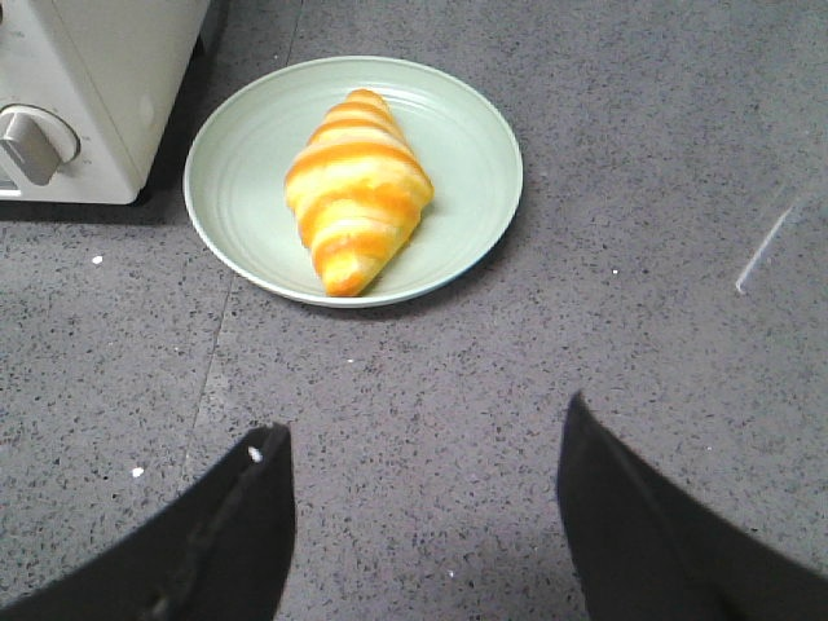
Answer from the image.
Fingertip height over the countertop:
0.18 metres
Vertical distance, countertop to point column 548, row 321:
0.00 metres
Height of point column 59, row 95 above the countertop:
0.10 metres
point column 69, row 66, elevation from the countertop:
0.12 metres
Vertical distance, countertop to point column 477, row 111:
0.02 metres
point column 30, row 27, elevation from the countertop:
0.14 metres
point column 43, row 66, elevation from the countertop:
0.12 metres
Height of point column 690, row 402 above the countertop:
0.00 metres
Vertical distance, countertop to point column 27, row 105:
0.10 metres
